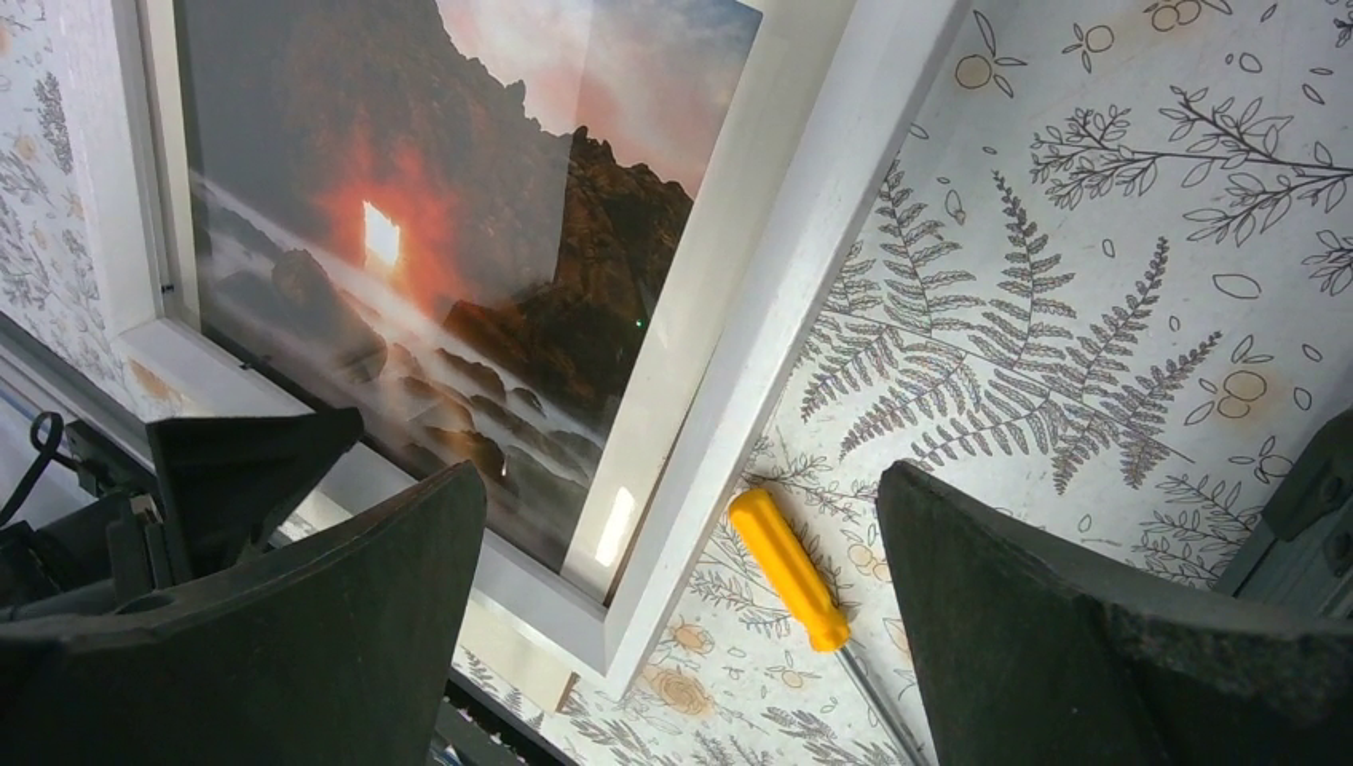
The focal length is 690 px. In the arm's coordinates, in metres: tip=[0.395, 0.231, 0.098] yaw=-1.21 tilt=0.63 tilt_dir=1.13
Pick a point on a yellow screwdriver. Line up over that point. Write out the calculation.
Yellow screwdriver: pixel (753, 514)
Where the gripper would land: (811, 338)
Offset right in the image ≈ -0.013 m
Offset up in the image ≈ -0.065 m
Image right, in the arm's axes = (cos(yaw), sin(yaw)) = (cos(-1.21), sin(-1.21)) = (0.353, -0.936)
Image up, in the arm's axes = (-sin(yaw), cos(yaw)) = (0.936, 0.353)
Move = offset right × image right + offset up × image up = -0.013 × (0.353, -0.936) + (-0.065) × (0.936, 0.353) = (-0.065, -0.011) m
New position = tip + move = (0.395, 0.231) + (-0.065, -0.011) = (0.330, 0.220) m
Length of the move = √((-0.065)² + (-0.011)²) = 0.066 m
Lined up to begin with (within 0.02 m)? 0.066 ≥ 0.02, so no
